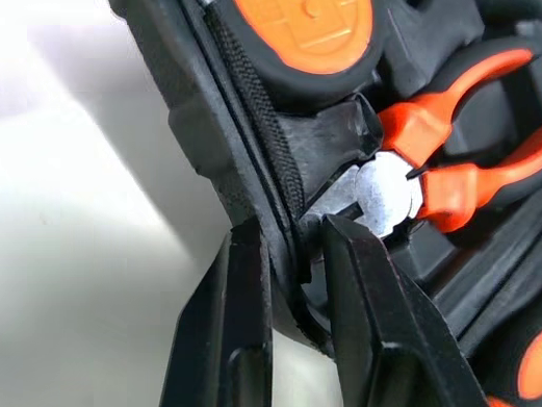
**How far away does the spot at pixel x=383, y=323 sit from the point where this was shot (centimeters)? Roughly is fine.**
about 6 cm

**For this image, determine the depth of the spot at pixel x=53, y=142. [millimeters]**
about 129 mm

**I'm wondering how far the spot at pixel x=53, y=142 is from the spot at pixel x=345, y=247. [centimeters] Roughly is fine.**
about 10 cm

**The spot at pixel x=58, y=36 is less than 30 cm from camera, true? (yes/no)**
yes

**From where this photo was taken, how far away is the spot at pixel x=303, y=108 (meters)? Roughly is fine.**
about 0.10 m

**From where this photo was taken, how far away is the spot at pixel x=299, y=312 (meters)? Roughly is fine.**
about 0.09 m

